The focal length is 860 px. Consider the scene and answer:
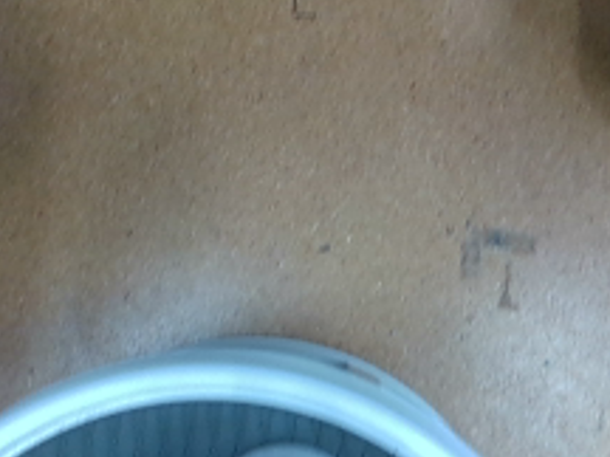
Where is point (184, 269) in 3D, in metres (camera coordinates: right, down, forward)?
(-0.072, 0.025, 0.526)

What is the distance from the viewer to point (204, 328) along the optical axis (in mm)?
521

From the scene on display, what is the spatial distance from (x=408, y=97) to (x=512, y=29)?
7.6 centimetres

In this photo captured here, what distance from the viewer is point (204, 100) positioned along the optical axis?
53.6cm

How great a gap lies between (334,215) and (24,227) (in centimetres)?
18.7

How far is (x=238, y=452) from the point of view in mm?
337

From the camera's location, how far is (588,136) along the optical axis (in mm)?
522

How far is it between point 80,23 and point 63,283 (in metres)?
0.159

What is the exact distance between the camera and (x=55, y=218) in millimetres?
533

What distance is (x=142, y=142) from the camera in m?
0.535

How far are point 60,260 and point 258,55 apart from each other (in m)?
0.173

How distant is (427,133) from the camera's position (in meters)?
0.527

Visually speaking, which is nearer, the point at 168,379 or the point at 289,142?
the point at 168,379

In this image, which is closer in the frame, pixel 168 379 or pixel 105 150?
pixel 168 379

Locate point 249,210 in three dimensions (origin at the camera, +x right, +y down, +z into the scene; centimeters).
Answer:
(-3.3, -1.1, 52.7)

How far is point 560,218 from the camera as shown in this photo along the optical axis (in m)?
0.518

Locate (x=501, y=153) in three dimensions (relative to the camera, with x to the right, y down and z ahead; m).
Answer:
(0.119, -0.046, 0.523)

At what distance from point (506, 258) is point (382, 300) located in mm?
79

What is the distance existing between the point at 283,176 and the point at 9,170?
0.543 feet

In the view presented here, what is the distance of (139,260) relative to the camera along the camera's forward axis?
527 millimetres

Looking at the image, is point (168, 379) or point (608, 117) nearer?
point (168, 379)
